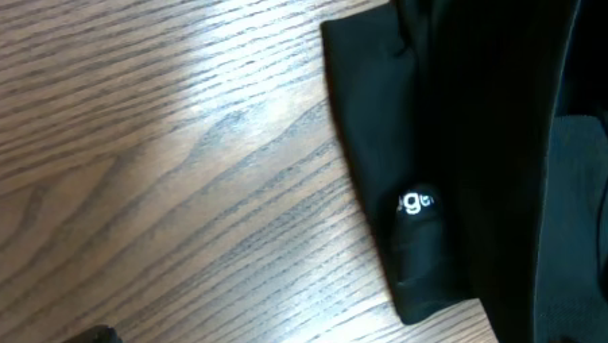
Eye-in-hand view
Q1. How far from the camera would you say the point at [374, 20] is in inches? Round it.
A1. 8 in

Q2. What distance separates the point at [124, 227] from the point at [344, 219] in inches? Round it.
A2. 4 in

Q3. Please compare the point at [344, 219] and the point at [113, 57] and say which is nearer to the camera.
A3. The point at [113, 57]

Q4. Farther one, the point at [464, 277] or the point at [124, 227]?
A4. The point at [464, 277]

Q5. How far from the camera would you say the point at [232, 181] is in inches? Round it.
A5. 8 in

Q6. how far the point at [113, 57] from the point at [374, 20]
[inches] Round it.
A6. 5 in

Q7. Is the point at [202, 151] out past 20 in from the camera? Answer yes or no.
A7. No

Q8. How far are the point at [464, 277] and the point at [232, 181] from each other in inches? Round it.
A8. 5 in

